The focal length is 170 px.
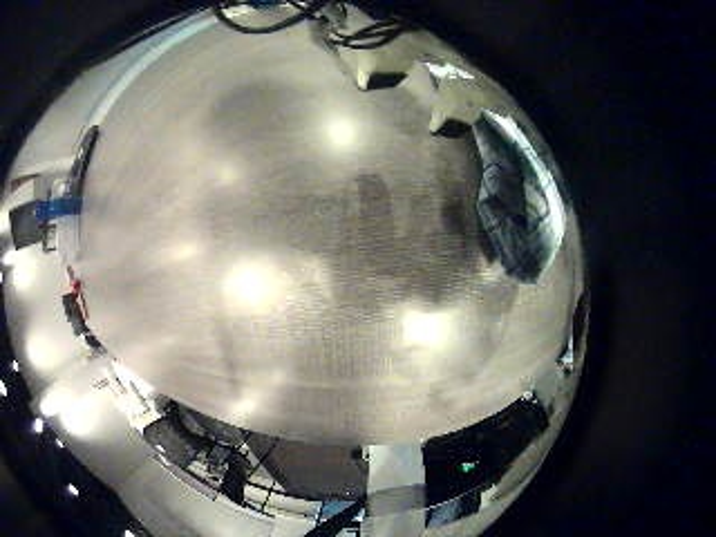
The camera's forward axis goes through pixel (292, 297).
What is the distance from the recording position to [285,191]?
9.8 cm

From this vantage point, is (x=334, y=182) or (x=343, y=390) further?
(x=343, y=390)

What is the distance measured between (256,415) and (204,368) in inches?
3.30

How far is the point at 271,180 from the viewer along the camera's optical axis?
9.8cm

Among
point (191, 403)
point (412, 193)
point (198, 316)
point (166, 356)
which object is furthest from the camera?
point (191, 403)

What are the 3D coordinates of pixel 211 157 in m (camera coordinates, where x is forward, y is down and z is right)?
(0.104, -0.116, -0.067)

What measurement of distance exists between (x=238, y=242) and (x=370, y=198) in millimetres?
94

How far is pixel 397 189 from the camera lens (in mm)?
78

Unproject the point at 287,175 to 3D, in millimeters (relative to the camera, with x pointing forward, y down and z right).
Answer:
(94, -80, -3)

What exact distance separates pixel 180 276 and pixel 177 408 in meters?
1.35

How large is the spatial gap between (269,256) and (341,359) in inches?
3.64

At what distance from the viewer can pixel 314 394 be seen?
13.8 cm

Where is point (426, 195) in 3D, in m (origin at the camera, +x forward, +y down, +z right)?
(0.073, -0.062, 0.081)

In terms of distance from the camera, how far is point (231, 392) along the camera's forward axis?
17.4 cm

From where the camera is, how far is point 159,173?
12.2 cm

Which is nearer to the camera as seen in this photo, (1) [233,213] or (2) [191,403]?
(1) [233,213]

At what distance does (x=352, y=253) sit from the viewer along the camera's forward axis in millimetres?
97

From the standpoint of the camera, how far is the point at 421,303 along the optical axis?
0.09 meters

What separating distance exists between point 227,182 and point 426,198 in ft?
0.45

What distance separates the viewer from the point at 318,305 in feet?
0.37

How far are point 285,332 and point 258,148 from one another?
5.48 inches

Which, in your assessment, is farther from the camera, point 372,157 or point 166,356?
point 166,356

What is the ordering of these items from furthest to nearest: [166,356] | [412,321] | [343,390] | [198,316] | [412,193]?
1. [166,356]
2. [198,316]
3. [343,390]
4. [412,321]
5. [412,193]
